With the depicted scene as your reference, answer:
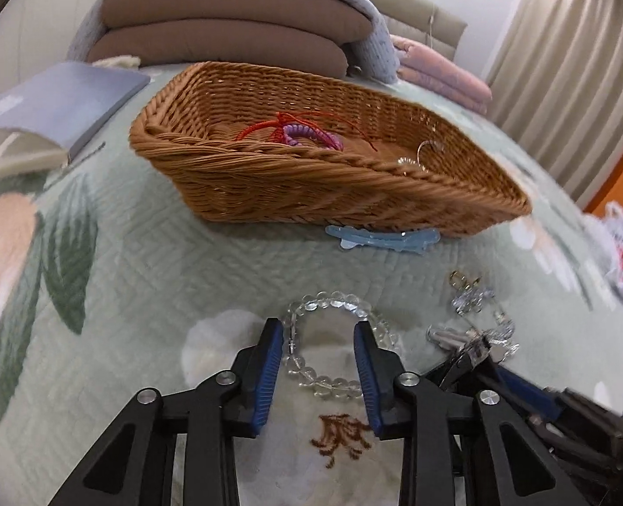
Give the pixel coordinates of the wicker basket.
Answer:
[326,186]

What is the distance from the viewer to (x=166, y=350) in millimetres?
102

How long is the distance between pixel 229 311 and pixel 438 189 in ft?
0.396

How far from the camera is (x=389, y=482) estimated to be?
0.273ft

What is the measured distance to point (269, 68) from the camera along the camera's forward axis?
0.693 ft

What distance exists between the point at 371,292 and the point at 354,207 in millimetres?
50

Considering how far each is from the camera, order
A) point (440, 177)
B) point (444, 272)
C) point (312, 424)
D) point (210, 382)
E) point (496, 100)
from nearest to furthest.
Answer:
point (210, 382), point (312, 424), point (440, 177), point (444, 272), point (496, 100)

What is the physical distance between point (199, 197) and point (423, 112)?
27.5 cm

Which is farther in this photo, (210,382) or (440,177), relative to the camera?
(440,177)

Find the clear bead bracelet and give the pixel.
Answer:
(341, 344)

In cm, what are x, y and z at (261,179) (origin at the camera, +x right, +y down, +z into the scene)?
(-2.2, -3.2, 11.3)

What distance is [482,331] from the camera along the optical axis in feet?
0.501

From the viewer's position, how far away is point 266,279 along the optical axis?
0.462ft

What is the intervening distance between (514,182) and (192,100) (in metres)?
0.281

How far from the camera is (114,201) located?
146mm

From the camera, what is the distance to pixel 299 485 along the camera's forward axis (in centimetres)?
7.8

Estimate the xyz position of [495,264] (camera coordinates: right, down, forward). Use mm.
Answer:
(170, 10, 209)

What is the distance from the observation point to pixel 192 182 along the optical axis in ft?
0.367

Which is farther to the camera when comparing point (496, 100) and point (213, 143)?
point (496, 100)
